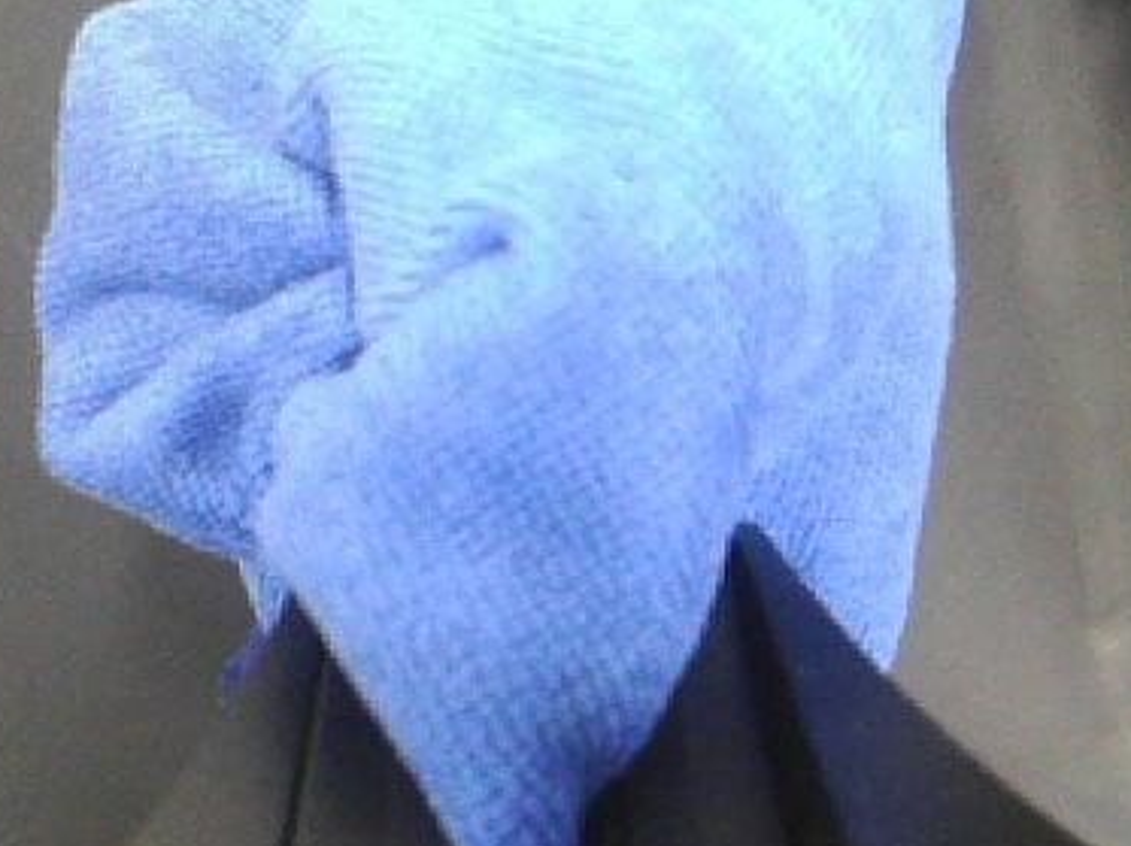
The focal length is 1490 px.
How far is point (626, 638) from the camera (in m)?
0.090
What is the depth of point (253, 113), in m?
0.120
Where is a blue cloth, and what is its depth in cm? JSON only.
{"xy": [498, 253], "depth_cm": 9.7}
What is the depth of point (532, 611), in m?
0.088
